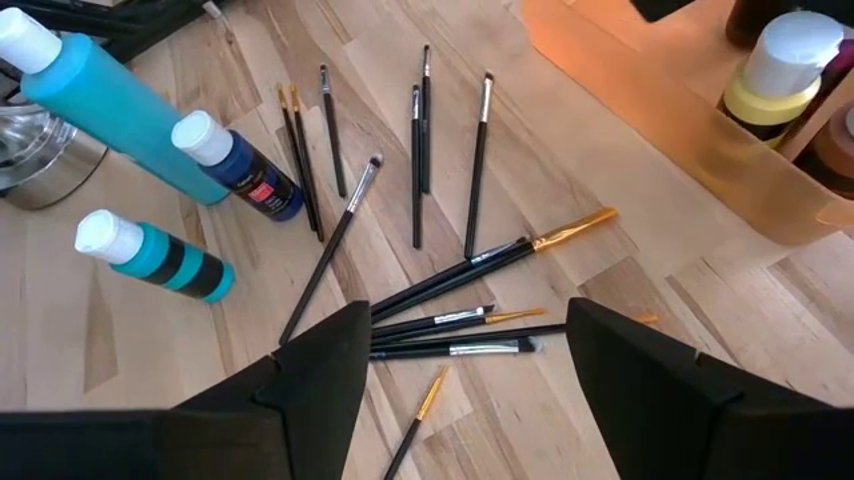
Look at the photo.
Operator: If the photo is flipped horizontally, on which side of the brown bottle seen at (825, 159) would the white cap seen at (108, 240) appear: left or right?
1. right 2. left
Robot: 1. right
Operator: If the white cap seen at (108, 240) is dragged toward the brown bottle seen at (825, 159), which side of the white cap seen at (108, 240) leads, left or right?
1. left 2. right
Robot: 2. right
